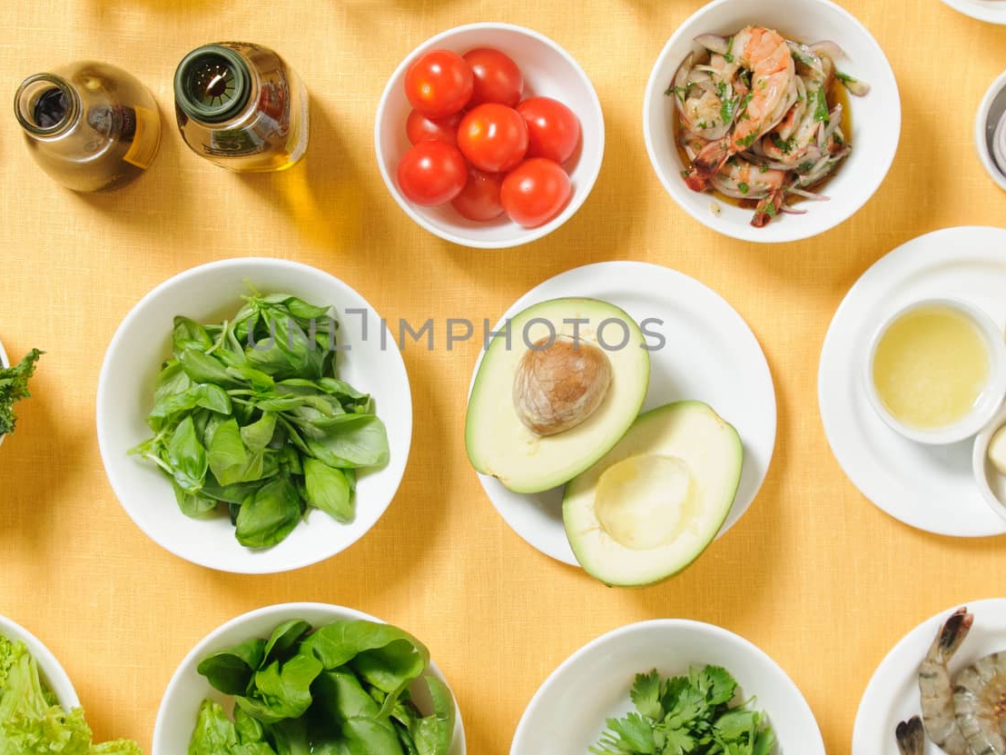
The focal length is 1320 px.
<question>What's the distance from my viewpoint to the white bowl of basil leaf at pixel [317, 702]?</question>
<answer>0.606 m</answer>
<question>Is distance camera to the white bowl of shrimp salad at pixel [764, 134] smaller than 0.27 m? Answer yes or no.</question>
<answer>no</answer>
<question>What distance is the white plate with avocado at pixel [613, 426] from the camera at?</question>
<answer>0.598 m</answer>
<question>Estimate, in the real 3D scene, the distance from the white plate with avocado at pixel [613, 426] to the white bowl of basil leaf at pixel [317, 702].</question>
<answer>0.186 m</answer>
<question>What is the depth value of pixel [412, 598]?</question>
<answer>0.659 m</answer>
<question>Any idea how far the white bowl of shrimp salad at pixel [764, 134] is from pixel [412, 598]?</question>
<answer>0.282 m</answer>
